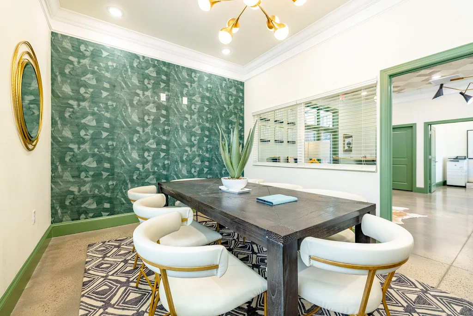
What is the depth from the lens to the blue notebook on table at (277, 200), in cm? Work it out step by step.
Edge pixels: (259, 202), (294, 196)
Actual span parallel to the image plane: about 25.1 cm
Span in pixels = sqrt((294 - 259)^2 + (202 - 196)^2) = 36 px
Focal length: about 200 px
Depth = focal length * actual span / span in pixels = 200 * 25.1 / 36 = 139.4 cm
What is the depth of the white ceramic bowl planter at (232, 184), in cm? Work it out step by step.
Edge pixels: (221, 180), (247, 182)
Actual span parallel to the image plane: about 23.8 cm
Span in pixels = sqrt((247 - 221)^2 + (182 - 180)^2) = 26 px
Depth = focal length * actual span / span in pixels = 200 * 23.8 / 26 = 183.1 cm
